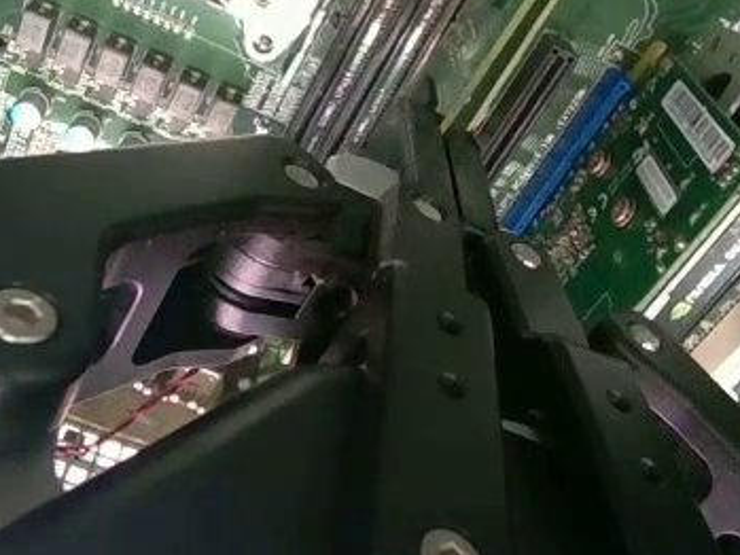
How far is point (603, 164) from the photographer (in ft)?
0.674

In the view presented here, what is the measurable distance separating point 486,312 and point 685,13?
142 mm

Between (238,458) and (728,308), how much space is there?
22.5 cm

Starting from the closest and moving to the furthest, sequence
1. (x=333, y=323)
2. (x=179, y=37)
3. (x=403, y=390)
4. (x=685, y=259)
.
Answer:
(x=403, y=390) → (x=333, y=323) → (x=685, y=259) → (x=179, y=37)

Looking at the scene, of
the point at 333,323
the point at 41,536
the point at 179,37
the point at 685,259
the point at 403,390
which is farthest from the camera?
the point at 179,37

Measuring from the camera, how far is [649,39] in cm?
21.3

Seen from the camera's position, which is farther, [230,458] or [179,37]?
[179,37]

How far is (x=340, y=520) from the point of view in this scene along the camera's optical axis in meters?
0.074

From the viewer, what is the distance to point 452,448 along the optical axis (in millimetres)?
79

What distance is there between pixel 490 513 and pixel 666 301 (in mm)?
115

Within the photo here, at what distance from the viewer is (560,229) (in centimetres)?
21.5

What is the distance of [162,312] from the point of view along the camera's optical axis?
0.109 metres

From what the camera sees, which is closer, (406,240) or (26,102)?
(406,240)

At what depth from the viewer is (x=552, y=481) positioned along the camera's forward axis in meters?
0.092

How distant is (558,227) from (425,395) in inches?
5.57

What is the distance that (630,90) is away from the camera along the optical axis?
0.208 meters

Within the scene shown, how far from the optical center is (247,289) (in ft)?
0.377

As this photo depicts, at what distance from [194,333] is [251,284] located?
10 millimetres

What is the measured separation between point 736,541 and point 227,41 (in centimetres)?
16.5

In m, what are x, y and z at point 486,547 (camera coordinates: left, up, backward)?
(-0.009, -0.022, -0.070)

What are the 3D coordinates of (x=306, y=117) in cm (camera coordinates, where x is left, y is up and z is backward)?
(1.7, 4.3, -22.5)

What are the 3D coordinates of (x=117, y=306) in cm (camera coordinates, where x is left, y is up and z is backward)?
(3.0, -0.3, -10.0)

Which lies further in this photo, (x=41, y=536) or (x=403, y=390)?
(x=403, y=390)
